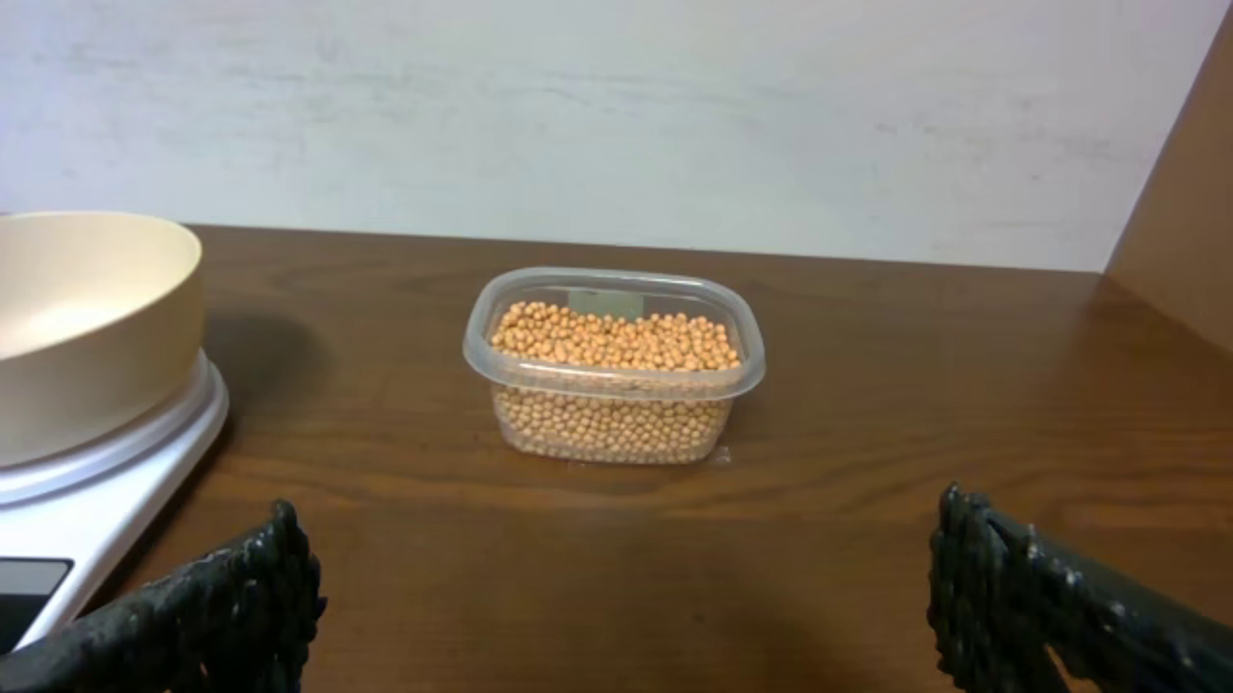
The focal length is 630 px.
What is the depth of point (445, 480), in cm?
33.0
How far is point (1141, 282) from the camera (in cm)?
60.8
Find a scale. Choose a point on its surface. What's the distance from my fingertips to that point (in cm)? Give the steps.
Where the fingertips would meet: at (609, 572), depth ≈ 9.5 cm
Scale: at (83, 497), depth ≈ 27.6 cm
Ahead = object depth - fingertip depth = 27.6 - 9.5 = 18.1 cm
Right of the fingertips ≈ -23.5 cm
Down from the fingertips ≈ 3.4 cm
Straight-line distance = √(ahead² + right² + down²) = √(18.1² + (-23.5)² + 3.4²) = 29.9 cm
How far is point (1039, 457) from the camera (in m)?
0.374
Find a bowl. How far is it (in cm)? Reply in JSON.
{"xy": [101, 280], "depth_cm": 34.7}
